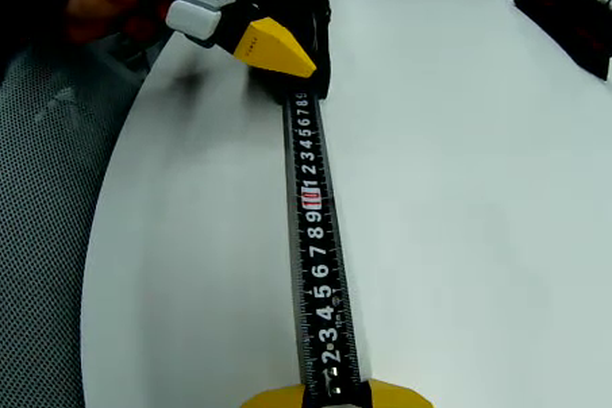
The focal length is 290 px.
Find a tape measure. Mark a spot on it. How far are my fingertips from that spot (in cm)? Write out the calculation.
Where the fingertips would meet: at (344, 370), depth ≈ 12.5 cm
Tape measure: at (323, 310), depth ≈ 11.8 cm
Ahead = object depth - fingertip depth = 11.8 - 12.5 = -0.7 cm
Right of the fingertips ≈ -0.9 cm
Down from the fingertips ≈ -3.2 cm
Total distance = √(ahead² + right² + down²) = √((-0.7)² + (-0.9)² + (-3.2)²) = 3.4 cm
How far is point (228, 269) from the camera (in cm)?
14.8
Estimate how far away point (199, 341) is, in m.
0.134
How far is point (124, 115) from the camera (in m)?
0.219
